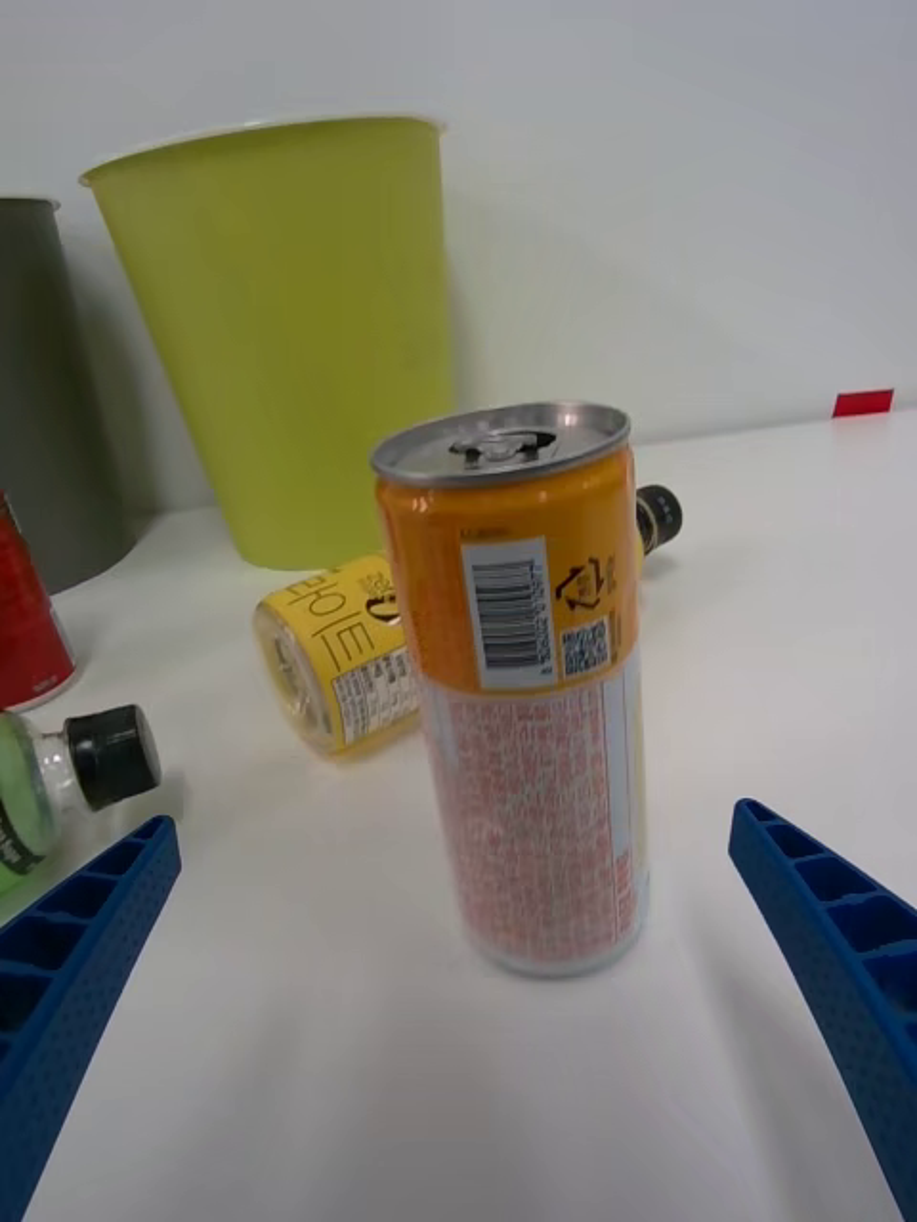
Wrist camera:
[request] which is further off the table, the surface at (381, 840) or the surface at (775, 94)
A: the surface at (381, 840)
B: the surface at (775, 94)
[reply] B: the surface at (775, 94)
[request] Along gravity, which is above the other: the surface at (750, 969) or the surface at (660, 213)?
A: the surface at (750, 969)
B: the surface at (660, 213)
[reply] B: the surface at (660, 213)
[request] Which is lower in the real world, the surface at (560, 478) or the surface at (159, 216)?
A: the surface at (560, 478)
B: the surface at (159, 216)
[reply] A: the surface at (560, 478)
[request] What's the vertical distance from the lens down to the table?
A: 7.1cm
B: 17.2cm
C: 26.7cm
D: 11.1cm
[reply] B: 17.2cm
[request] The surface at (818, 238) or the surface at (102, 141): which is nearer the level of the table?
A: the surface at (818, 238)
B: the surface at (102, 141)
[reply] A: the surface at (818, 238)
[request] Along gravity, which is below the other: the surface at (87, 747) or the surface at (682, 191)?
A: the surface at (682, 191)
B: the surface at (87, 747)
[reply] B: the surface at (87, 747)
